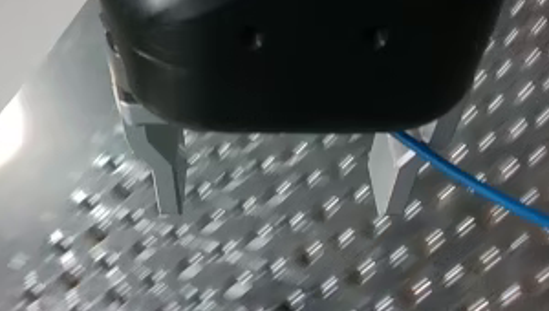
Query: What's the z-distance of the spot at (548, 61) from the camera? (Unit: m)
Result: 0.257 meters
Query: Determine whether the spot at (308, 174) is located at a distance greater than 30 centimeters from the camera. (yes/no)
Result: No
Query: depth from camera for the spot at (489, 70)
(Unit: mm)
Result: 255 millimeters
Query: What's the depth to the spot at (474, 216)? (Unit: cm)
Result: 21.9 centimeters
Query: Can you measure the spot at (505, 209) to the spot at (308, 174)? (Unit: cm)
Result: 7.6 centimeters
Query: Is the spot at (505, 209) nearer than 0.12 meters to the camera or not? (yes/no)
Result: No
